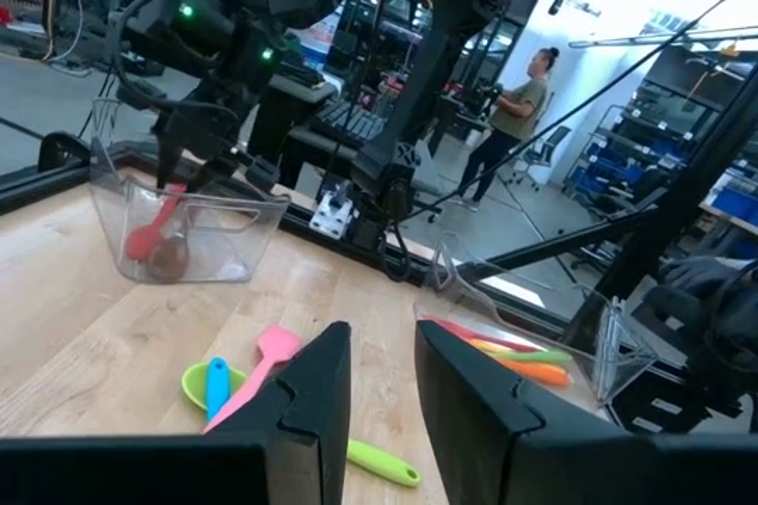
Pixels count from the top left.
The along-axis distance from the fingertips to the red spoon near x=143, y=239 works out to 30.9 centimetres.
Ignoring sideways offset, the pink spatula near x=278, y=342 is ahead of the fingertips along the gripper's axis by 28.6 centimetres.
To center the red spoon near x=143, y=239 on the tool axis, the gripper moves 19.2 centimetres left and 7.4 centimetres down.
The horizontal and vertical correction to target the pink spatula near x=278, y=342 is 6.7 centimetres left and 17.1 centimetres down.
